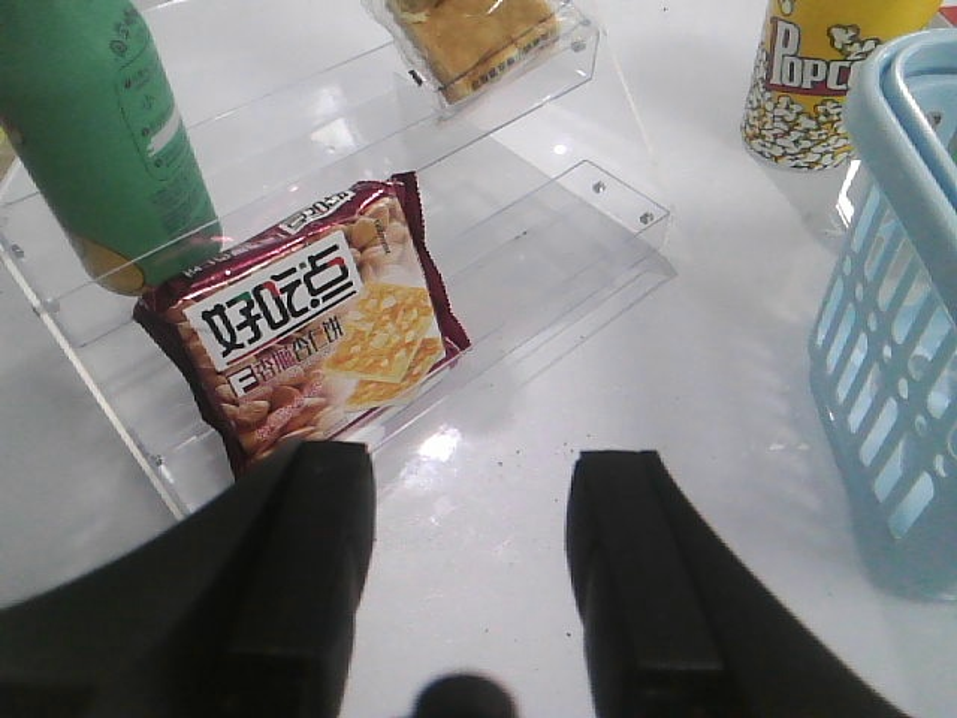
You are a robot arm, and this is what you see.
Prompt: For a two-finger grasp, how wide is the maroon cracker packet? A rough figure will do.
Response: Approx. 14 cm.

Prompt: Where along the depth axis is the green bottle, counting from the camera? A rough figure will do.
Response: Approx. 28 cm.

Prompt: How do the maroon cracker packet and the popcorn cup compare, which is closer to the camera?
Response: The maroon cracker packet.

